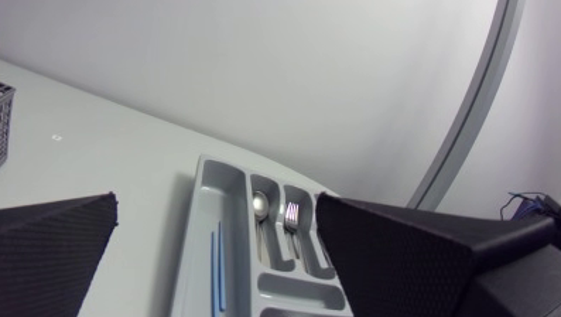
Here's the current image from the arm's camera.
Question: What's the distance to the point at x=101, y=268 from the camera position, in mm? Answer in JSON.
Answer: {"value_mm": 309}

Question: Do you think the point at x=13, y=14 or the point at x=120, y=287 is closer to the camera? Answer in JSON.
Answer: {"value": "point at x=120, y=287"}

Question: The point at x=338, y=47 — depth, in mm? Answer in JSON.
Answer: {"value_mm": 765}

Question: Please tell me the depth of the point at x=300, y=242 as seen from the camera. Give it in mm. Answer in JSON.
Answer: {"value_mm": 538}

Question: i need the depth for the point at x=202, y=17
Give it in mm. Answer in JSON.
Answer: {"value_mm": 678}

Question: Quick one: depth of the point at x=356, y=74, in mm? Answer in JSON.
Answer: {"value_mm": 805}

